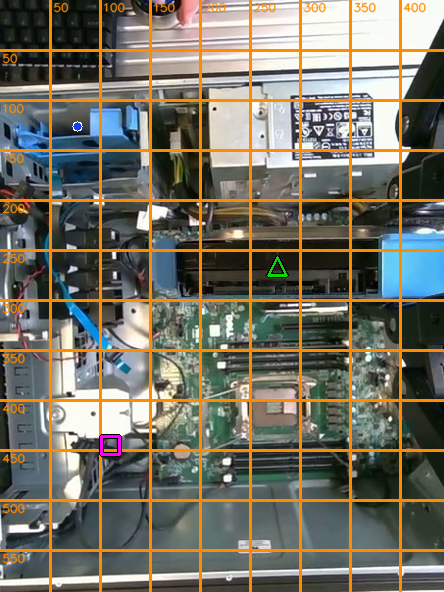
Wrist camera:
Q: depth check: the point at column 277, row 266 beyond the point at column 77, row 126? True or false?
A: False.
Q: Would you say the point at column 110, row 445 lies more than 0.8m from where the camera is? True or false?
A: False.
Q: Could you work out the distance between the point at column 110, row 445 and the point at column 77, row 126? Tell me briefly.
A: Around 0.357m, point to point.
